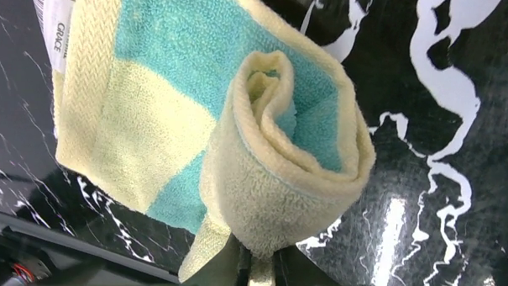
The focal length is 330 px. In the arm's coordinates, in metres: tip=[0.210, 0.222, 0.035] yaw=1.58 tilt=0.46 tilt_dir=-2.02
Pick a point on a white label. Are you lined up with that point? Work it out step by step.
White label: pixel (53, 8)
Spot straight below the gripper: (284, 191)
Offset right in the picture ≈ -0.092 m
Offset up in the picture ≈ 0.083 m
Picture right, in the arm's axes = (cos(yaw), sin(yaw)) = (cos(1.58), sin(1.58)) = (-0.009, 1.000)
Picture up, in the arm's axes = (-sin(yaw), cos(yaw)) = (-1.000, -0.009)
Move = offset right × picture right + offset up × picture up = -0.092 × (-0.009, 1.000) + 0.083 × (-1.000, -0.009) = (-0.082, -0.093) m
Goal = tip + move = (0.210, 0.222) + (-0.082, -0.093) = (0.128, 0.129) m
Distance to move = √((-0.082)² + (-0.093)²) = 0.124 m
Lined up (within 0.02 m)? 0.124 ≥ 0.02, so no
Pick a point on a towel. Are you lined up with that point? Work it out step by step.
Towel: pixel (157, 99)
Spot straight below the gripper: (284, 191)
Offset right in the picture ≈ -0.054 m
Offset up in the picture ≈ 0.048 m
Picture right, in the arm's axes = (cos(yaw), sin(yaw)) = (cos(1.58), sin(1.58)) = (-0.009, 1.000)
Picture up, in the arm's axes = (-sin(yaw), cos(yaw)) = (-1.000, -0.009)
Move = offset right × picture right + offset up × picture up = -0.054 × (-0.009, 1.000) + 0.048 × (-1.000, -0.009) = (-0.048, -0.054) m
Goal = tip + move = (0.210, 0.222) + (-0.048, -0.054) = (0.162, 0.168) m
Distance to move = √((-0.048)² + (-0.054)²) = 0.072 m
Lined up (within 0.02 m)? 0.072 ≥ 0.02, so no
